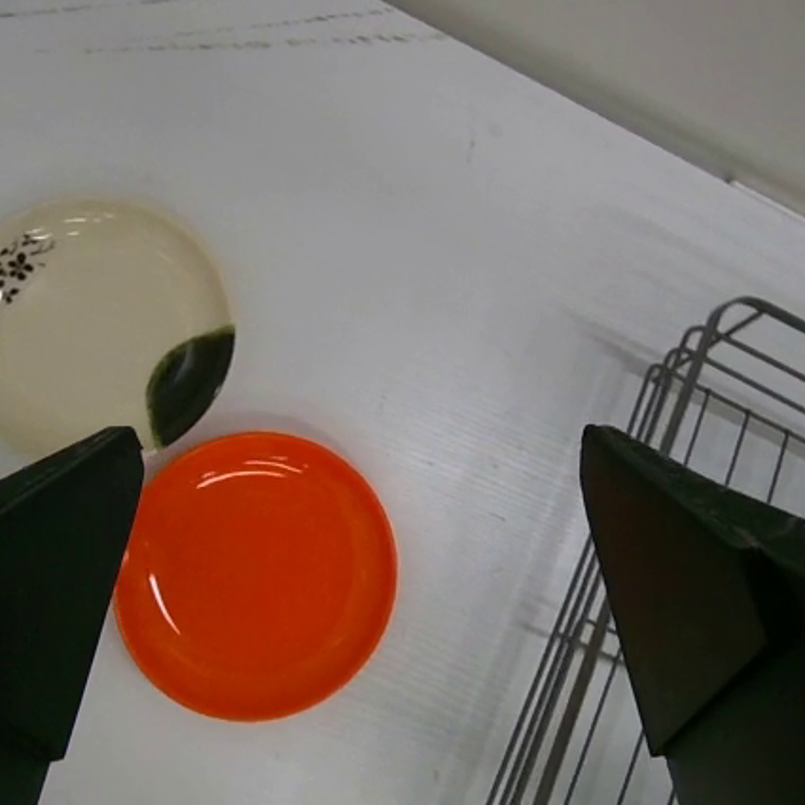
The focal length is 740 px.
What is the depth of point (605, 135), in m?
0.50
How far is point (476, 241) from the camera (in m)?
0.47
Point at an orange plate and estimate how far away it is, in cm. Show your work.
Position in the image: (254, 597)
Edge pixels: (220, 716), (298, 439)
Apparent span = √((298 − 220)² + (716 − 439)²) = 288 px
True span ≈ 15.1 cm
Distance = focal length × true span ÷ apparent span = 740 × 15.1 ÷ 288 = 38.8 cm
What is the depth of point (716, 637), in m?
0.09
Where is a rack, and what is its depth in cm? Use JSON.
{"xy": [764, 402], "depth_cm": 48.9}
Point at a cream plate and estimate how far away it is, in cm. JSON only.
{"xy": [86, 321], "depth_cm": 41.1}
